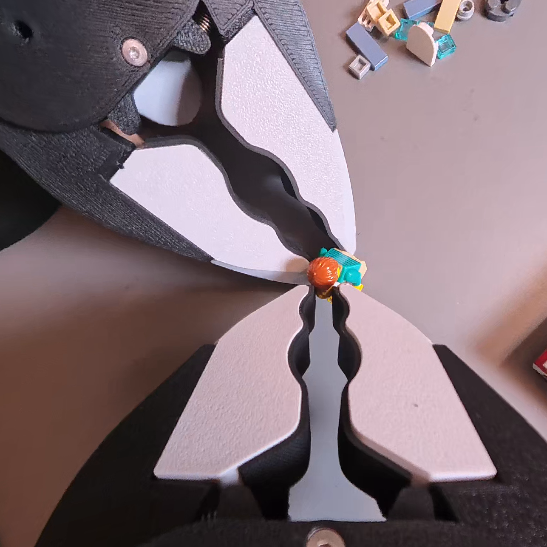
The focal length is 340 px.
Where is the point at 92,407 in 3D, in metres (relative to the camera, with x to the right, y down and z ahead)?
(-0.095, 0.074, 0.194)

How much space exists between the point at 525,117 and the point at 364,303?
12.7 centimetres

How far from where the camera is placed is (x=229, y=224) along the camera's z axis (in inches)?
5.18

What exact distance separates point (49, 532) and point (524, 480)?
0.266 ft

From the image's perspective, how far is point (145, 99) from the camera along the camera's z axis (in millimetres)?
125

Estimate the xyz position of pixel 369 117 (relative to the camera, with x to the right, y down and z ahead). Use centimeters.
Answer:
(4.9, -7.5, 17.3)

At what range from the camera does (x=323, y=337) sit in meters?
0.164

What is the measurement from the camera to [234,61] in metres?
0.113

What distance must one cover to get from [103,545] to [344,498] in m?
0.131

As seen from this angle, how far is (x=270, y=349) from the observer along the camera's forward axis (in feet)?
0.305

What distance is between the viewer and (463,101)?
0.161 m

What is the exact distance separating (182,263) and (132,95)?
9.1 cm

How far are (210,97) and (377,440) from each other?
0.455 feet

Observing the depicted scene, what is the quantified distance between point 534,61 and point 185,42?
15.6 cm

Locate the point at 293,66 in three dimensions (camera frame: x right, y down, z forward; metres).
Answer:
(0.008, -0.064, 0.117)

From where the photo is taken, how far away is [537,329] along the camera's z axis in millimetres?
136

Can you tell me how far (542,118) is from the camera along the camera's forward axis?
5.86 inches

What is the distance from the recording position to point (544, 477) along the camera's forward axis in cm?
5.2
